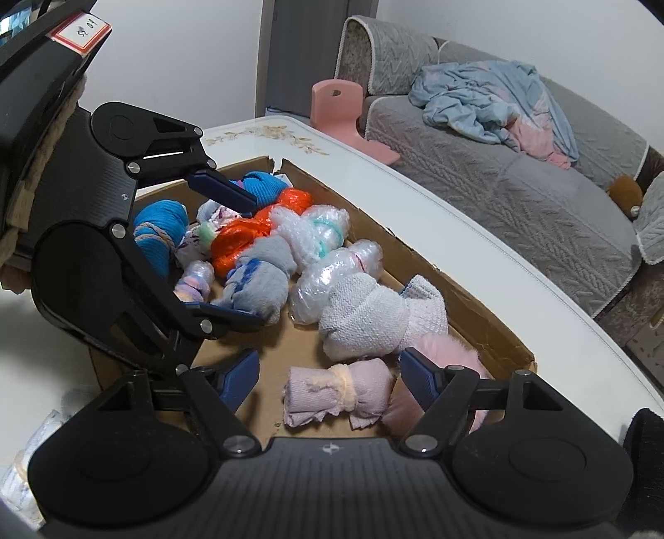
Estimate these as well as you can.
1. Say which is more distant from the camera: the spot at pixel (370, 382) or the spot at pixel (250, 74).
The more distant is the spot at pixel (250, 74).
2. Say which is more distant from the camera: the spot at pixel (89, 225) or the spot at pixel (491, 98).
The more distant is the spot at pixel (491, 98).
3. Say which is more distant from the camera: the spot at pixel (162, 130) or the spot at pixel (497, 444).
The more distant is the spot at pixel (162, 130).
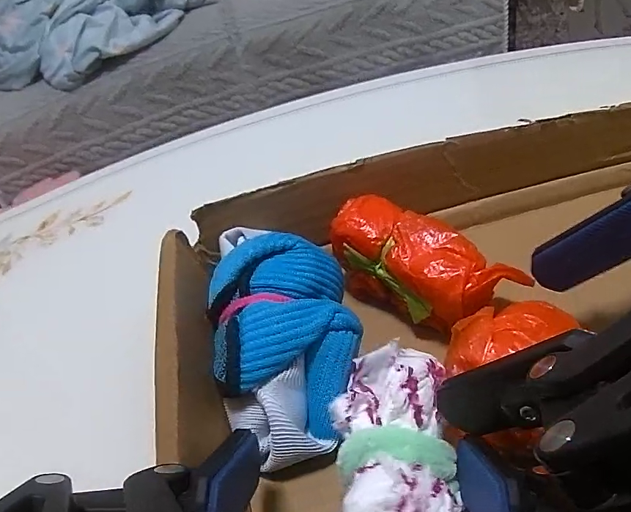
4. Say which is more distant from the camera: the spot at pixel (623, 160) or the spot at pixel (215, 24).
The more distant is the spot at pixel (215, 24).
5. Say which is more distant from the camera: the spot at pixel (124, 228) or the spot at pixel (34, 107).
The more distant is the spot at pixel (34, 107).
6. Say which is more distant from the camera: the spot at pixel (15, 123) or the spot at pixel (119, 203).
The more distant is the spot at pixel (15, 123).
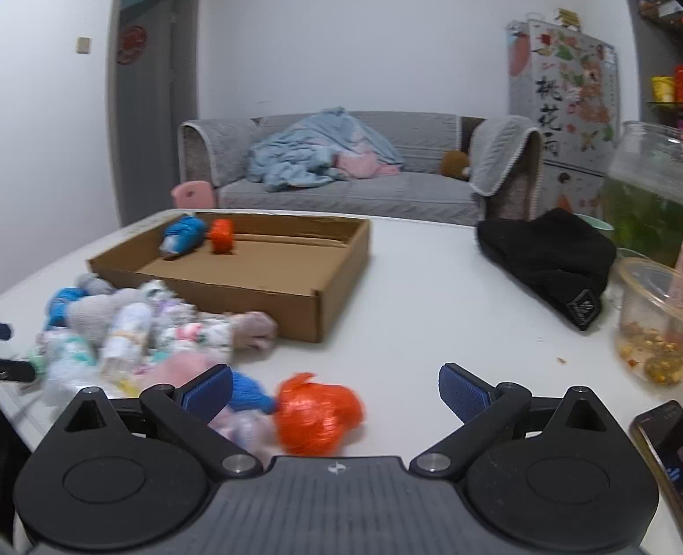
7. Say which is more distant from the camera: the spot at pixel (356, 190) or the spot at pixel (481, 436).
The more distant is the spot at pixel (356, 190).
8. Say which is more distant from the camera: the spot at pixel (582, 291) or the spot at pixel (169, 150).
The more distant is the spot at pixel (169, 150).
9. Say which is more distant from the camera: the spot at pixel (67, 421) or the spot at pixel (402, 119).
The more distant is the spot at pixel (402, 119).
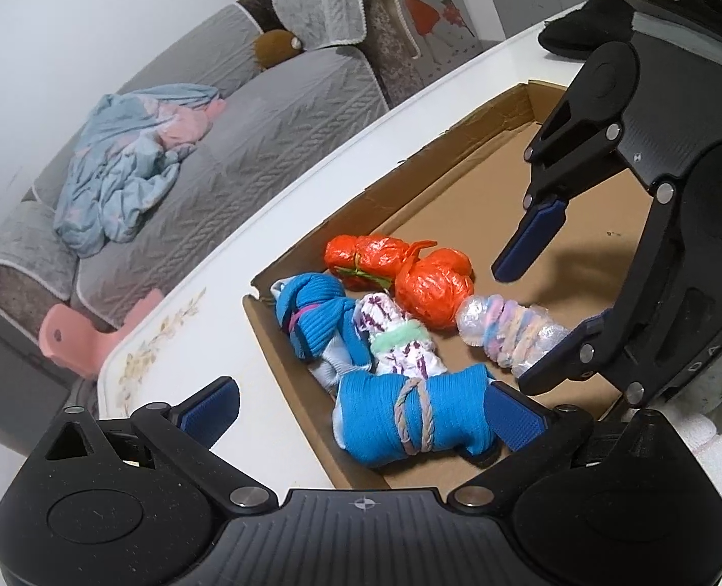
10. Say which is more distant from the camera: the spot at pixel (307, 115) or the spot at pixel (446, 485).
The more distant is the spot at pixel (307, 115).
11. Say which is more distant from the camera: the spot at pixel (389, 200) or the spot at pixel (80, 391).
The more distant is the spot at pixel (80, 391).
12. Say which is more distant from the camera: the spot at pixel (382, 217) or the spot at pixel (203, 59).
The more distant is the spot at pixel (203, 59).
